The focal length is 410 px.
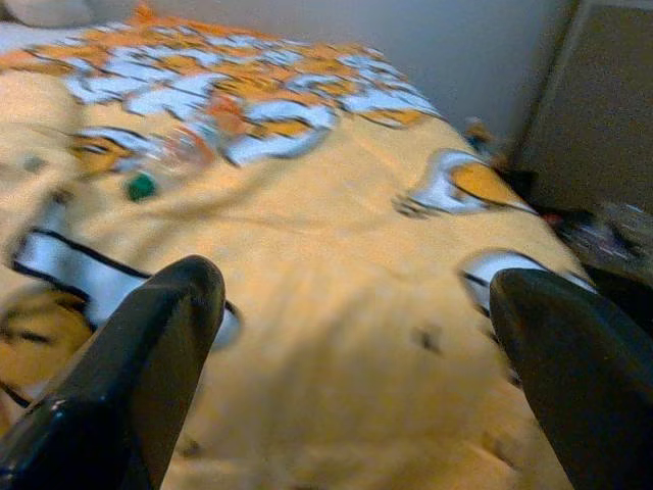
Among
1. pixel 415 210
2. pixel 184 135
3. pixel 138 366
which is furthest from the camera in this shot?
pixel 184 135

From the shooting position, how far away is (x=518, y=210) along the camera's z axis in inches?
17.24

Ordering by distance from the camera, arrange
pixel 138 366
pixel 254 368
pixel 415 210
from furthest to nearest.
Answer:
pixel 415 210
pixel 254 368
pixel 138 366

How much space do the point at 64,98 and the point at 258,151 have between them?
28.0 centimetres

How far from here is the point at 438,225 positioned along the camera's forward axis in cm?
39.1

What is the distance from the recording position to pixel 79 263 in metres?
0.320

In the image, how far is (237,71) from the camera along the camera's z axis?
2.664ft

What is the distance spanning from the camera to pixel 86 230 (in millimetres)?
340

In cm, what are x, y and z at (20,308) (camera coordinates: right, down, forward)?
(-21.4, 4.6, 29.1)

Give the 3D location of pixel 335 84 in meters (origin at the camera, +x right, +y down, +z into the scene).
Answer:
(0.016, -0.293, 0.763)

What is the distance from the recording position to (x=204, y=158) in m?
0.453

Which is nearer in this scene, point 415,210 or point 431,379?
point 431,379

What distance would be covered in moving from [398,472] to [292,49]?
977 mm

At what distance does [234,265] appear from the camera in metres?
0.339

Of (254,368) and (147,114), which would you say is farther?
(147,114)

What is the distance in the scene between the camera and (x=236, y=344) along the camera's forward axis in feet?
1.040

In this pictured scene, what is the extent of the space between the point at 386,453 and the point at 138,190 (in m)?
0.330

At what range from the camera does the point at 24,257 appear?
0.988ft

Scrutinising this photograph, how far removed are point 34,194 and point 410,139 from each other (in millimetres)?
414

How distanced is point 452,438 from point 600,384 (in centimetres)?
32.7

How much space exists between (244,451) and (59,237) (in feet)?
0.746

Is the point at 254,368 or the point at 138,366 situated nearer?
the point at 138,366

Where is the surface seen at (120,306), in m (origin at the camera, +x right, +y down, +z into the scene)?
(-0.036, 0.011, 0.072)
